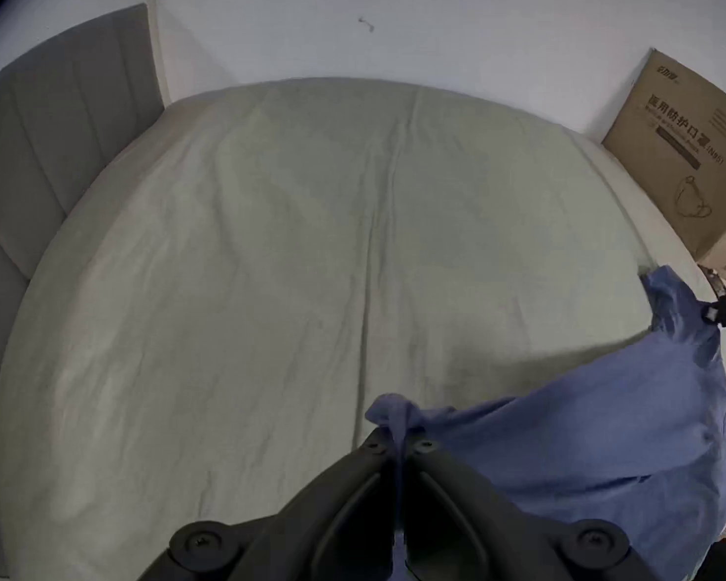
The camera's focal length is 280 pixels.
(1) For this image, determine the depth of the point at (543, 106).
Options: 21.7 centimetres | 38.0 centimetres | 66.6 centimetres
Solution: 66.6 centimetres
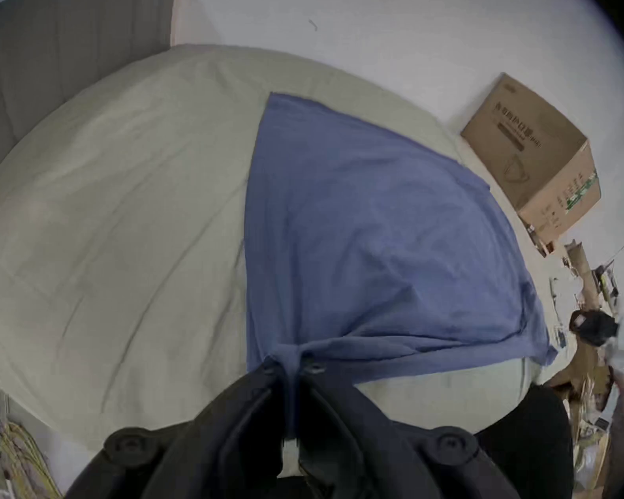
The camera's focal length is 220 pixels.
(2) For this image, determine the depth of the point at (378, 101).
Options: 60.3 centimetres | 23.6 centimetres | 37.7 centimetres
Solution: 60.3 centimetres
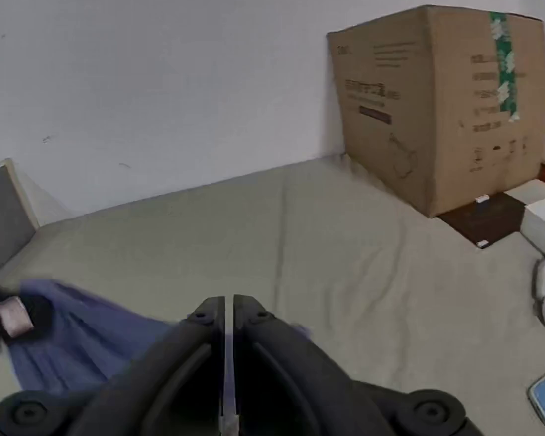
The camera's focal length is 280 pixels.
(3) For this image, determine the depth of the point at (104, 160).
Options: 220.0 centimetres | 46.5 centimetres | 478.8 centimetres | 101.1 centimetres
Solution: 101.1 centimetres
